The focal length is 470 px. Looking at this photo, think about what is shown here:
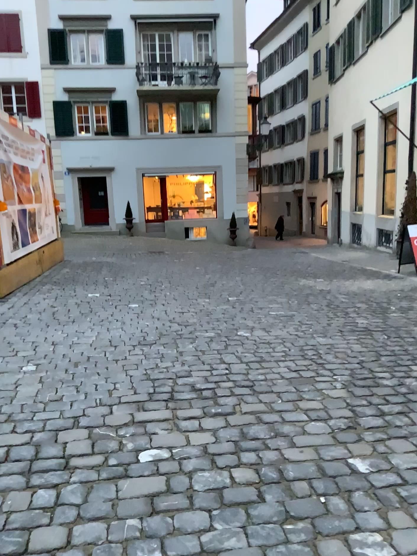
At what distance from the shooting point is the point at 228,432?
2.59 m

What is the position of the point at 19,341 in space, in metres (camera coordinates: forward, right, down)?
(4.27, -1.71, 0.57)

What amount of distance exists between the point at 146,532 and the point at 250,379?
1663mm

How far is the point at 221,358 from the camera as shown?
3801mm

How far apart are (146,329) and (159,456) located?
7.53 feet

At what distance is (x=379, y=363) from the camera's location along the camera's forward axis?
146 inches

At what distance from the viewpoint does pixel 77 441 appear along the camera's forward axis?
98.1 inches

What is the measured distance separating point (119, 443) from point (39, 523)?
2.12 ft

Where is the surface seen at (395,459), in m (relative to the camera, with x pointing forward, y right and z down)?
(2.34, 0.92, 0.89)

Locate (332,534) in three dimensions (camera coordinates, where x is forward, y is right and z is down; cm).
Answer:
(182, 48, 99)

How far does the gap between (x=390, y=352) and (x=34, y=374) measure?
2845 millimetres

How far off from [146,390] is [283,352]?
1.35 meters

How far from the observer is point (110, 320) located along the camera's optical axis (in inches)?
193

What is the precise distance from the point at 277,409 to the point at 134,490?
43.0 inches

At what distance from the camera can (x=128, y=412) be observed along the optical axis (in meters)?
2.84

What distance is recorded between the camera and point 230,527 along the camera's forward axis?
1.86m

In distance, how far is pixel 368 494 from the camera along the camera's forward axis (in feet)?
6.76

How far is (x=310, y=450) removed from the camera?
2411mm
